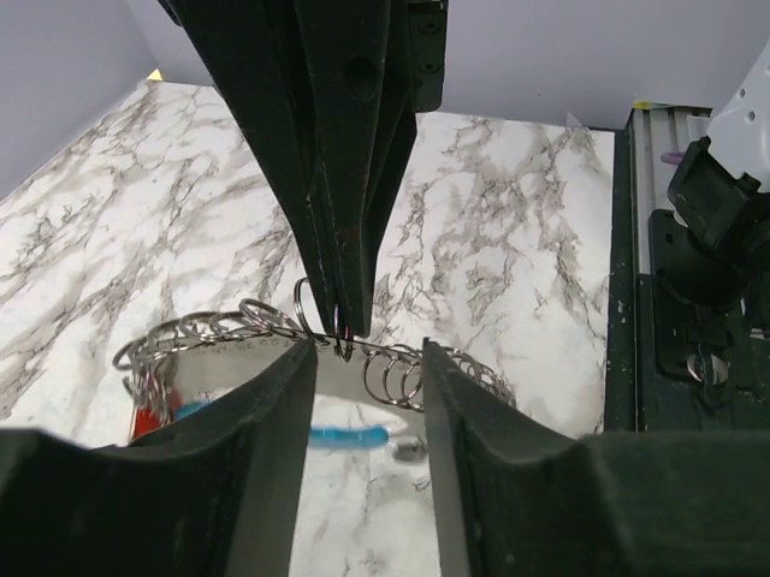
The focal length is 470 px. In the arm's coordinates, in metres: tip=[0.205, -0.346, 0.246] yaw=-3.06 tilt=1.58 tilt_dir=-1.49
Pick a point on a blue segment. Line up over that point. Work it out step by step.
Blue segment: at (325, 438)
Going straight down, the gripper lands at: (403, 536)
Offset right in the image ≈ -0.059 m
Offset up in the image ≈ 0.071 m
Image right, in the arm's axes = (cos(yaw), sin(yaw)) = (cos(-3.06), sin(-3.06)) = (-0.997, -0.082)
Image up, in the arm's axes = (-sin(yaw), cos(yaw)) = (0.082, -0.997)
Move = offset right × image right + offset up × image up = -0.059 × (-0.997, -0.082) + 0.071 × (0.082, -0.997) = (0.065, -0.066) m
Target = tip + move = (0.205, -0.346) + (0.065, -0.066) = (0.270, -0.412) m
Length of the move = √(0.065² + (-0.066)²) = 0.093 m
Lined up before the move (within 0.02 m)? 0.093 ≥ 0.02, so no
